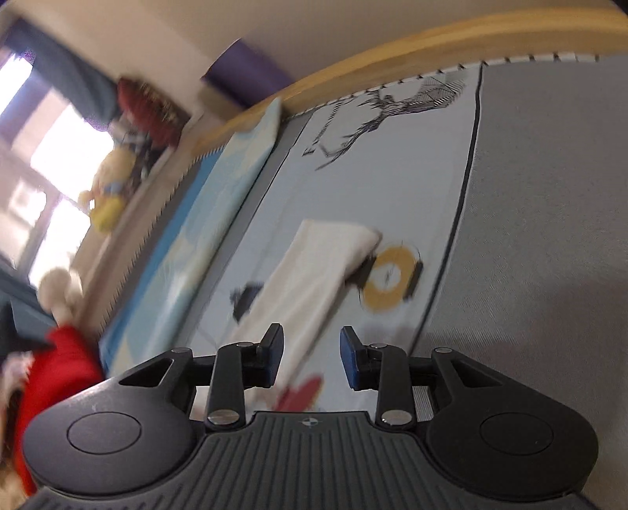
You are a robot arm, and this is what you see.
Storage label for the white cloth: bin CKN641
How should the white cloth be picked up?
Pinch a raised fold gently and lift slowly so it doesn't snag or drag.
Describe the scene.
A tilted indoor view shows a black gripper in front of a grey surface with a pale printed section and a white cloth lying across it. A light wooden edge runs along the top. At the left are a bright window, soft toys and something red.
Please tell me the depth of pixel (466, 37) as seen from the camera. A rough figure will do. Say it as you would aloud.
Two hundred thirty-one millimetres
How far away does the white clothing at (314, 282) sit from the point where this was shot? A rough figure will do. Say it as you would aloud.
Two hundred seventy-six millimetres
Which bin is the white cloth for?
The white cloth goes in bin CKN641.
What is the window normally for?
It lets daylight into the room.
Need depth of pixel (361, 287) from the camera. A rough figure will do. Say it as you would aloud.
Two hundred thirty-three millimetres
